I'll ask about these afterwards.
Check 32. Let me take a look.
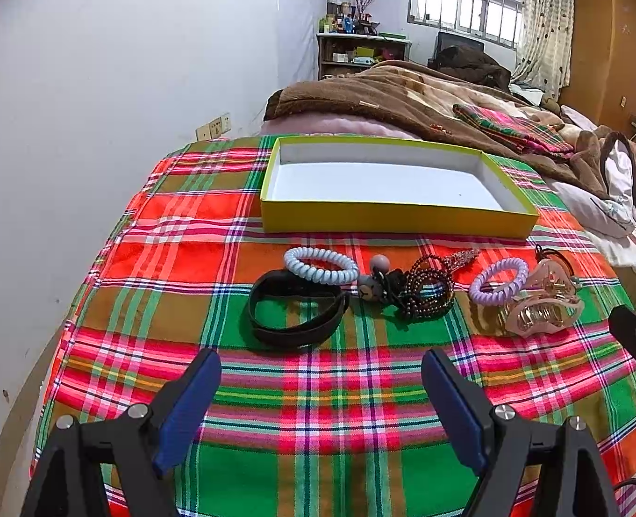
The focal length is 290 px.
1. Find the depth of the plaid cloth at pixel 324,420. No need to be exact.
14 cm.
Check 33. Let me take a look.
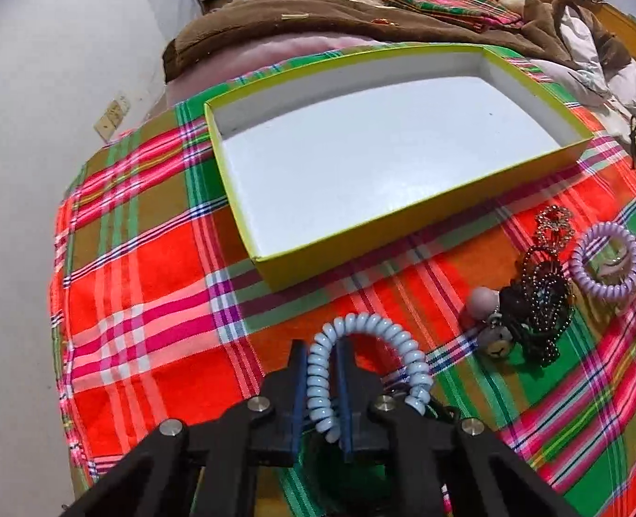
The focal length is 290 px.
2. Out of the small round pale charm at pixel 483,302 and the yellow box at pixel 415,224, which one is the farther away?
The yellow box.
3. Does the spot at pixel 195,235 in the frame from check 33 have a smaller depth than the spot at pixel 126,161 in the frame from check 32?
Yes.
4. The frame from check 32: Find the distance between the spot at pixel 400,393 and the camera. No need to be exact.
15 cm.
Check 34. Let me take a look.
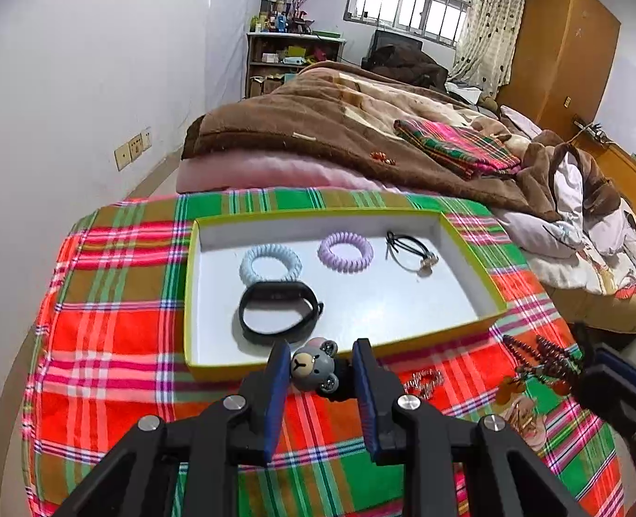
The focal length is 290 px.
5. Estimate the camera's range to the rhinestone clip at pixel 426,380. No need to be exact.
21 cm.
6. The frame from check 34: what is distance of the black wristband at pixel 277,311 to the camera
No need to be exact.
23 cm.
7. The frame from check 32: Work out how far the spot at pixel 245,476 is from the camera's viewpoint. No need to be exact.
11 cm.
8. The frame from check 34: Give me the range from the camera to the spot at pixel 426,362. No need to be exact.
22 cm.
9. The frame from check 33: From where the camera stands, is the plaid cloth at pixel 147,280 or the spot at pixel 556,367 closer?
The spot at pixel 556,367.
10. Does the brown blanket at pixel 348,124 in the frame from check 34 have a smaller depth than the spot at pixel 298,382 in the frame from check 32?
No.
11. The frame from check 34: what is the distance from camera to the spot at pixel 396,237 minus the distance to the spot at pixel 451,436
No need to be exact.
26 cm.
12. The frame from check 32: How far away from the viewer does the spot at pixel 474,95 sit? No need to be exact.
93 cm.
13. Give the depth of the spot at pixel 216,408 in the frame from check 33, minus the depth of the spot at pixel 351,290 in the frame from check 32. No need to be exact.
-9 cm.
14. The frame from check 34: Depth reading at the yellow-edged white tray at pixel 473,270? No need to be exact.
28 cm.
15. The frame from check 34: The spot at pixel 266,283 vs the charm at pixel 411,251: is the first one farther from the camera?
No.
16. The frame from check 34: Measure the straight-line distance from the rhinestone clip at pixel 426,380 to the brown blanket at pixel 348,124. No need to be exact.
57 cm.
